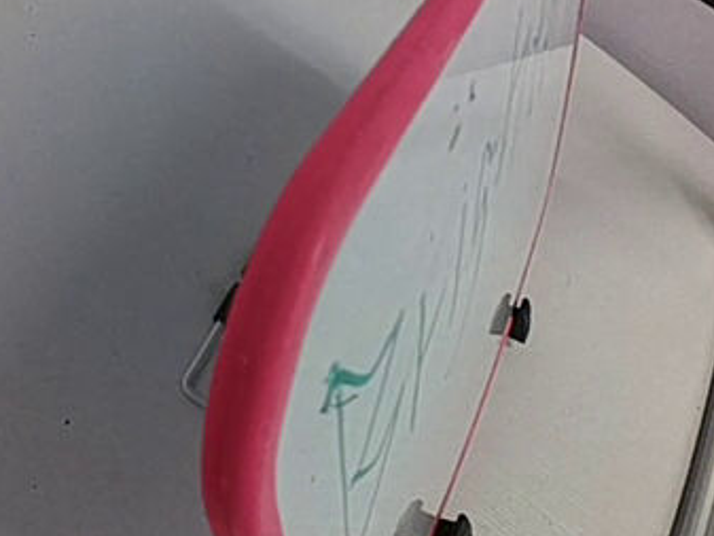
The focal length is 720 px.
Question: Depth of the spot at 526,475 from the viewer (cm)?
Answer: 41.0 cm

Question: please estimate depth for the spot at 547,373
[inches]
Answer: 18.2 in

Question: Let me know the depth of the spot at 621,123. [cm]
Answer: 69.3 cm

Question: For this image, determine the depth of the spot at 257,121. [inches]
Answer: 19.2 in

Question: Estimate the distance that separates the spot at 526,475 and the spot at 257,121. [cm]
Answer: 29.2 cm

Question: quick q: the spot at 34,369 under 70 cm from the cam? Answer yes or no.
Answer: yes

